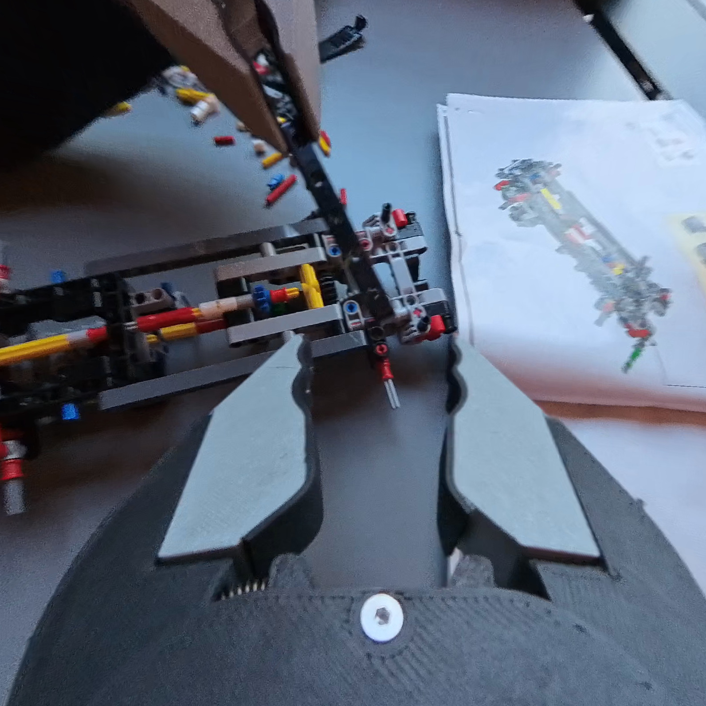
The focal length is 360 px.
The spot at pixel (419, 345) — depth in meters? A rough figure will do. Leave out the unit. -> 0.21
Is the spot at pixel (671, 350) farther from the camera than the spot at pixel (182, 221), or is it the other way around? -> spot at pixel (182, 221)
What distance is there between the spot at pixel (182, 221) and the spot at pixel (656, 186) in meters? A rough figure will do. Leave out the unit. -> 0.33
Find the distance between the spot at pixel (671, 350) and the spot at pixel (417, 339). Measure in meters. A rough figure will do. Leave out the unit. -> 0.13
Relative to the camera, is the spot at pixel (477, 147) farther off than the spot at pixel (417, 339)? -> Yes.
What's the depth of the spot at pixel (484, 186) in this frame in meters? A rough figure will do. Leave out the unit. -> 0.24
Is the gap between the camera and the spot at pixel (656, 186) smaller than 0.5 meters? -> Yes.
